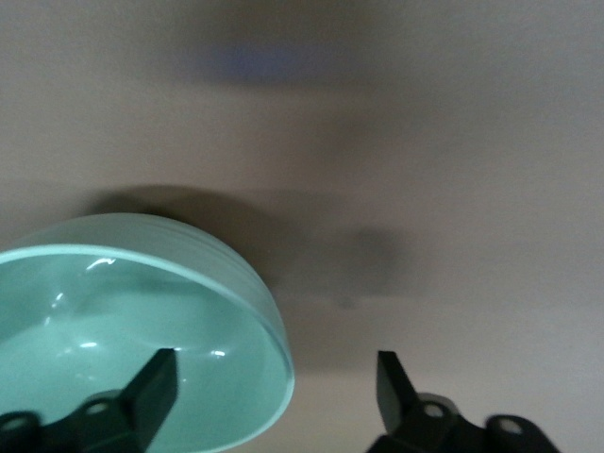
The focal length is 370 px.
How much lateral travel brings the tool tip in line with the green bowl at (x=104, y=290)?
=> It comes to 3.6 in left.
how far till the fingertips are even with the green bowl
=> Still 1.0 in.
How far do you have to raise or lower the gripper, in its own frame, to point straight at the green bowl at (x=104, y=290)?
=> The gripper should go 1.0 in up.
